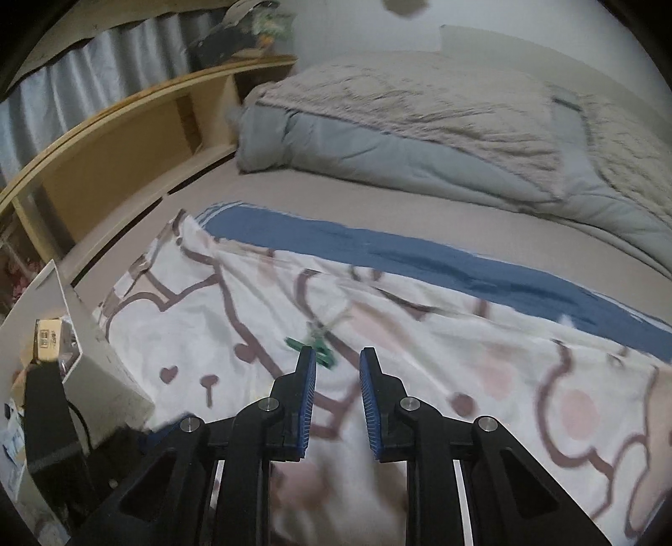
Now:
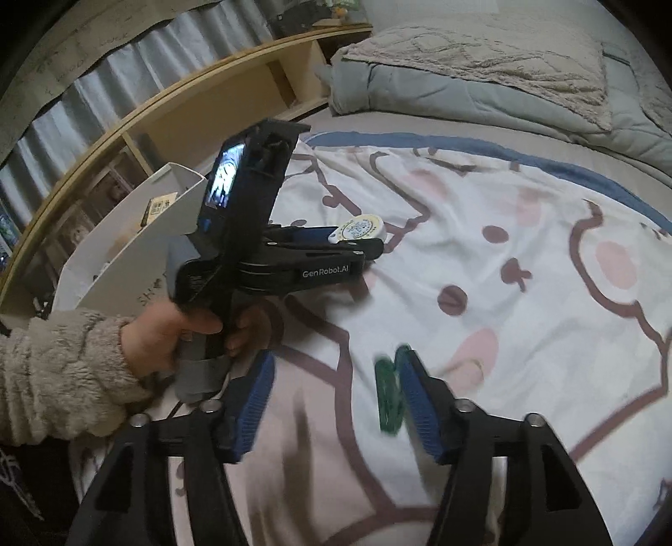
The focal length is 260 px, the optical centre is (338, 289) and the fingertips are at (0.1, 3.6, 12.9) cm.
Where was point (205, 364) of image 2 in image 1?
out of view
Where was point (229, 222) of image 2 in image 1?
out of view
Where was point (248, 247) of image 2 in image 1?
out of view
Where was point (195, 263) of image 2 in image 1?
out of view
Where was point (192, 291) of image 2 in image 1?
out of view
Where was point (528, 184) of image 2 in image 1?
[498, 337]
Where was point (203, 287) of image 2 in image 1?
out of view
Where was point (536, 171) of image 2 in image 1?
[505, 312]
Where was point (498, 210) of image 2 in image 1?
[465, 372]
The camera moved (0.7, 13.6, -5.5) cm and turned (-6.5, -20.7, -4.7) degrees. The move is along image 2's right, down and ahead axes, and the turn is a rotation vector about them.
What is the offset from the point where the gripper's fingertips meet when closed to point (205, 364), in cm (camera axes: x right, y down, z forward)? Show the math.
Match in image 1: out of view, so can't triangulate
Depth ~ 17.6 cm
Right of the camera ~ -10.2 cm
Down from the camera ~ 5.9 cm
From the fingertips = (right, down, depth) - fingertips = (-10.2, 5.9, 17.6) - (0.1, 3.6, 12.9) = (-10.3, 2.3, 4.7) cm
Between the fingers? no
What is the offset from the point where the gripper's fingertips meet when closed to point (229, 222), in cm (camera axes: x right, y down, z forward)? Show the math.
Match in image 1: out of view, so can't triangulate
Depth ~ 13.0 cm
Right of the camera ~ -5.9 cm
Down from the camera ~ -3.6 cm
From the fingertips = (right, down, depth) - fingertips = (-5.9, -3.6, 13.0) - (0.1, 3.6, 12.9) = (-6.0, -7.2, 0.1) cm
Between the fingers? no
